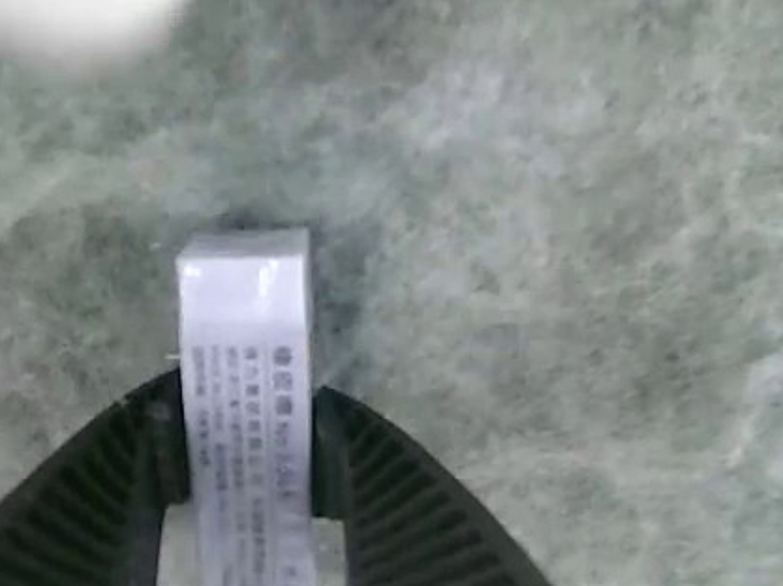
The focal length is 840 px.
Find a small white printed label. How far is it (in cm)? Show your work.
Pixel: (243, 314)
Edge pixels: (189, 460), (308, 457)
Apparent span = √((308 - 189)² + (460 - 457)²) = 119 px
Actual span ≈ 1.6 cm
Distance from the camera = focal length × actual span / apparent span = 840 × 1.6 / 119 = 11.3 cm
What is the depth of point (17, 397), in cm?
12.6
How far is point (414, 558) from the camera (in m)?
0.093
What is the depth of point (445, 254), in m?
0.124
